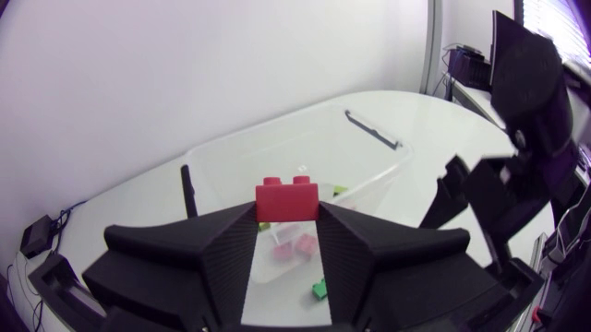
Q: Let me know the depth of point (391, 11). Measure in cm. Roughly is fine.
A: 75
Q: Let me know the depth of the red brick at (287, 200). Measure in cm. Roughly is fine.
A: 10
Q: Let me know the depth of point (209, 223). Measure in cm. Roughly is fine.
A: 6
Q: Let me know the depth of point (257, 73). Measure in cm. Roughly is fine.
A: 61
Q: Let me know the depth of point (325, 55). Measure in cm. Roughly is fine.
A: 71
Q: Let me know the depth of point (138, 69). Measure in cm. Roughly is fine.
A: 41
Q: dist point (138, 69) to the red brick at (287, 200)? Measure in cm. Roughly is fine.
A: 55
Q: Range to point (133, 154)? Measure in cm. Roughly is fine.
A: 51
